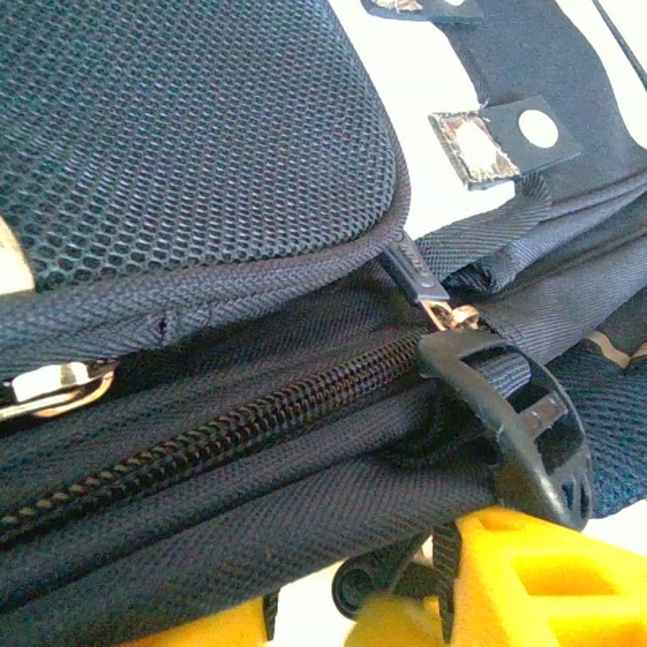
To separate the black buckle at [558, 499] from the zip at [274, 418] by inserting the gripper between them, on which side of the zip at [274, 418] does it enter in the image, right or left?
right

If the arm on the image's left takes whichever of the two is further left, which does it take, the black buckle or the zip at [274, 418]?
the zip

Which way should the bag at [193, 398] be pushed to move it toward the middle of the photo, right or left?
right

